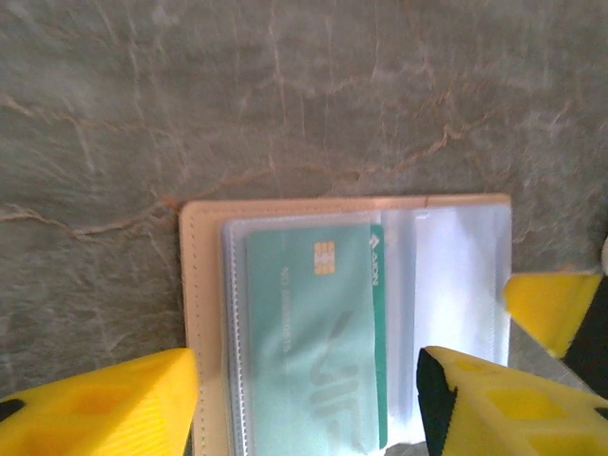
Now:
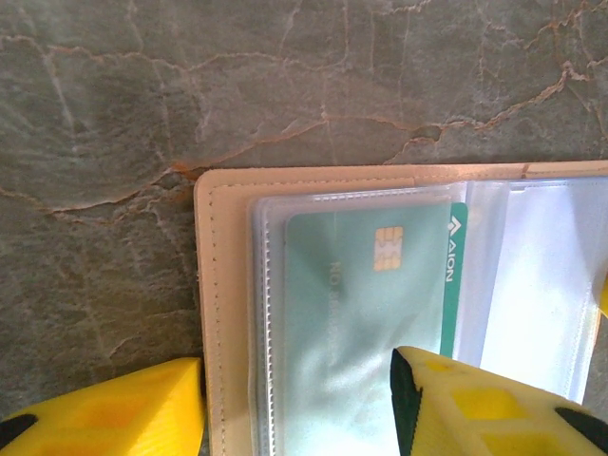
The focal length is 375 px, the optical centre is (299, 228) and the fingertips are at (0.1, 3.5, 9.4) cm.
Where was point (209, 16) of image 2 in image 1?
[188, 100]
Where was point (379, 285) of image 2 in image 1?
[320, 286]
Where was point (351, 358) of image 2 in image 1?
[302, 345]
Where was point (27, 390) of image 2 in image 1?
[45, 378]
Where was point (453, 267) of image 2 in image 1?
[377, 273]
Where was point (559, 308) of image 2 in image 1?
[472, 309]
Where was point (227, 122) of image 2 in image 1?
[202, 170]
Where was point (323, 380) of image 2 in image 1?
[281, 362]
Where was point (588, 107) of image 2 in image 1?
[467, 157]
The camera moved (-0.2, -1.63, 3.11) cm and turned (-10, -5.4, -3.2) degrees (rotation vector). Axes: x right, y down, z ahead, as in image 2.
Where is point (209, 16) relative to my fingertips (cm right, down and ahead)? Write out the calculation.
In image 1: (188, 100)
Lens distortion: small
With the camera's turn undone = (188, 100) rotated by (10, 5.4, 3.2) degrees = (228, 20)
Shift in x = 228 - 209 = 19 px
Pixels from centre = 228 - 299 = -71 px
Depth = (focal length * move right - pixels from centre * move ahead) / shift = (375 * (-0.2) - (-71) * 3.11) / 19 = (-75 - (-220.81)) / 19 = 145.81 / 19 = 7.7 cm
Right of the camera = (x - centre x) * depth / focal length = (209 - 299) * 7.7 / 375 = -1.8 cm
Down from the camera = (y - centre y) * depth / focal length = (16 - 228) * 7.7 / 375 = -4.4 cm
From the fingertips = (right, down, depth) - fingertips = (-1.8, -4.4, 7.7) - (0.1, 3.5, 9.4) = (-1.9, -7.9, -1.7) cm
Would closing now pinch that exact spot? no
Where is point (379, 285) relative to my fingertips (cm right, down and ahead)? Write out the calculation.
In image 1: (320, 286)
Lens distortion: small
With the camera's turn undone = (320, 286) rotated by (10, 5.4, 3.2) degrees = (354, 222)
Shift in y = 222 - 285 = -63 px
Pixels from centre = 222 - 228 = -6 px
Depth = (focal length * move down - pixels from centre * move ahead) / shift = (375 * (-1.63) - (-6) * 3.11) / (-63) = (-611.25 - (-18.66)) / (-63) = -592.59 / (-63) = 9.4 cm
Right of the camera = (x - centre x) * depth / focal length = (379 - 299) * 9.4 / 375 = 2.0 cm
Down from the camera = (y - centre y) * depth / focal length = (285 - 228) * 9.4 / 375 = 1.4 cm
From the fingertips = (right, down, depth) - fingertips = (2.0, 1.4, 9.4) - (0.1, 3.5, 9.4) = (1.9, -2.1, 0.0) cm
Would closing now pinch that exact spot? maybe
